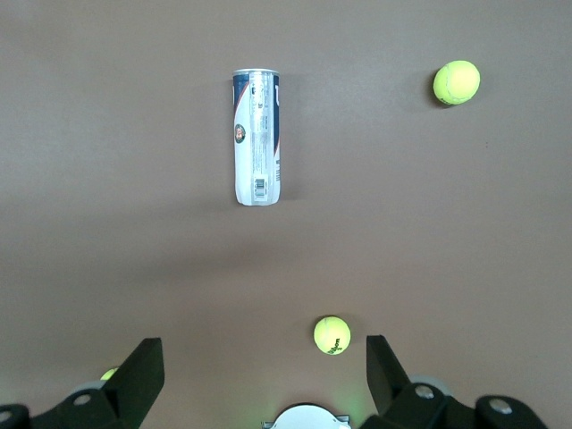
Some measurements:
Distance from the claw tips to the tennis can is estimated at 41.8 cm.
